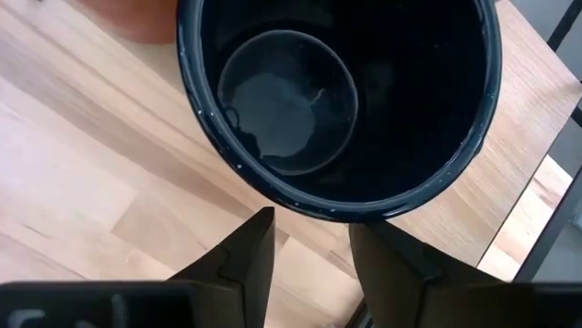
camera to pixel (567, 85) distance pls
23.0 cm.
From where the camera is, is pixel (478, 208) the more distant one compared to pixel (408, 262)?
Yes.
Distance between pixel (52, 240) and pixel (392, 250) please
32.1 cm.
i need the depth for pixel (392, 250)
7.2 cm.
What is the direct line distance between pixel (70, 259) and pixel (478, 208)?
35.0 cm.
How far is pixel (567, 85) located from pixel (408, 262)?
26.1 cm.
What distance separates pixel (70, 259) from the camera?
27.7 cm.
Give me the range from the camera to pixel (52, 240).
27.3 cm.
